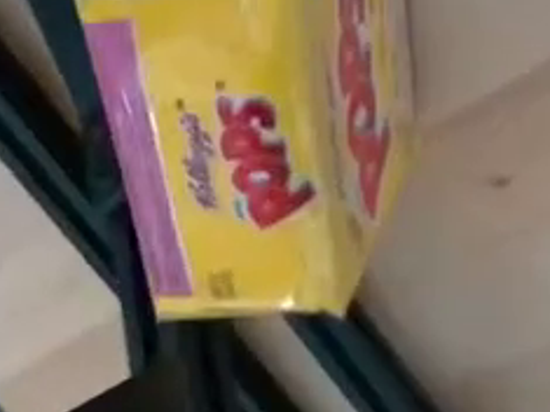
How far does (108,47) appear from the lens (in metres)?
0.138

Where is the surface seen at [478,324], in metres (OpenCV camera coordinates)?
(0.077, 0.045, 0.279)

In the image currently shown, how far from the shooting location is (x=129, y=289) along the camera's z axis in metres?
0.215

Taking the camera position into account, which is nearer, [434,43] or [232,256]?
[232,256]

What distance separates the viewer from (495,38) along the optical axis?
236mm

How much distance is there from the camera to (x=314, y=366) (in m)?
0.306

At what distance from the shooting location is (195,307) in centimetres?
15.3

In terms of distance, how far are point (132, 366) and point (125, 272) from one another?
2.7 centimetres

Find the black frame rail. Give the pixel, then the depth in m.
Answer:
[22,129], 0.278 m

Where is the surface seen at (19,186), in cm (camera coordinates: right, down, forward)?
(-10.1, -0.7, 30.9)

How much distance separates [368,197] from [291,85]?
0.051m

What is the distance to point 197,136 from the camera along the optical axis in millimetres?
137

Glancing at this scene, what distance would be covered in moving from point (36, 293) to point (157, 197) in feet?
0.681

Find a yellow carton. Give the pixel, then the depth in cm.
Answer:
(251,118), 13.2 cm

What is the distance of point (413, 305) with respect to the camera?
11.16 inches

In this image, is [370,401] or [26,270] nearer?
[370,401]

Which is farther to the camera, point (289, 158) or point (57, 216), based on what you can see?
point (57, 216)

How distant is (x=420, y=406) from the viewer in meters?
0.293

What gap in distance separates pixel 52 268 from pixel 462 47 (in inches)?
7.45
